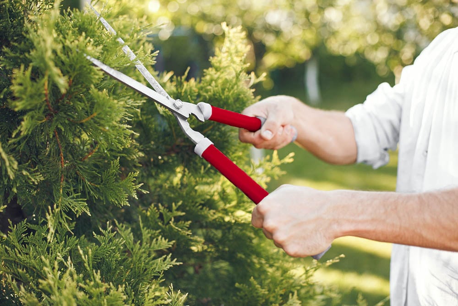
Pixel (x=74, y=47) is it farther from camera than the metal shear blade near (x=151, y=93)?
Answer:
No
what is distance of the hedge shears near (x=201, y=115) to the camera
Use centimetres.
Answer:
105 cm
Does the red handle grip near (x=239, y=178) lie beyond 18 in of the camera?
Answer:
Yes
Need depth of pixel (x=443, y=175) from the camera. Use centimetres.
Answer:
105 cm
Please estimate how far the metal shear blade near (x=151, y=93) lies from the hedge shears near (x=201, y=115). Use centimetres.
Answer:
11 cm
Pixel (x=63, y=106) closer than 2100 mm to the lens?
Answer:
Yes
